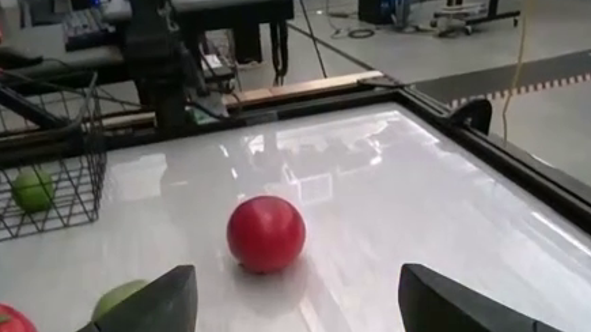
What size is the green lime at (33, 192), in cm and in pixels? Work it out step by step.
Physical span ≈ 4.8 cm
Endpoints: (33, 170), (33, 211)
Apparent span = 211 − 170 = 41 px
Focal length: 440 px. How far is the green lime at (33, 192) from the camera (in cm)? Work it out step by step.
Depth = focal length × physical span ÷ apparent span = 440 × 4.8 ÷ 41 = 51.5 cm
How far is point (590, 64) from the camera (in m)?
3.300
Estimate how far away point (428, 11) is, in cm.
503.3
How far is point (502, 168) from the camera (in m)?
0.516
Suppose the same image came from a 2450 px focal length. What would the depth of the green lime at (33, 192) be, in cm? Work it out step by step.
Depth = focal length × physical span ÷ apparent span = 2450 × 4.8 ÷ 41 = 286.8 cm
